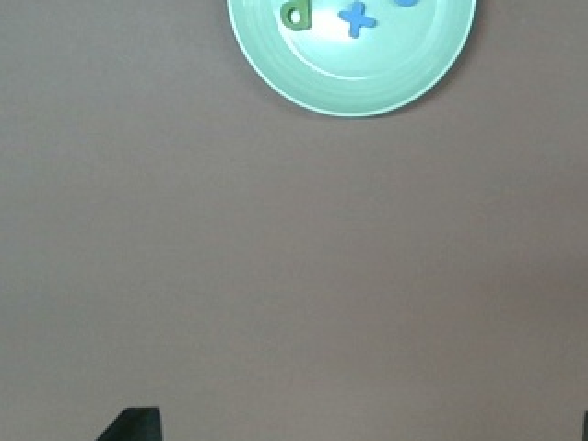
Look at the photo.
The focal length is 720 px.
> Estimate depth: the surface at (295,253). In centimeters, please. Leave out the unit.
63.1
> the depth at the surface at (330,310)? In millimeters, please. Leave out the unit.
633
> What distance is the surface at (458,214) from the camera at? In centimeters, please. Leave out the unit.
59.5
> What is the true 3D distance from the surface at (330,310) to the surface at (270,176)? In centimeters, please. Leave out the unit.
12.8
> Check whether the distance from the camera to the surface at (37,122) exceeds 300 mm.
Yes.
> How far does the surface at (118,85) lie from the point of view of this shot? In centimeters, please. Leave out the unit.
63.7
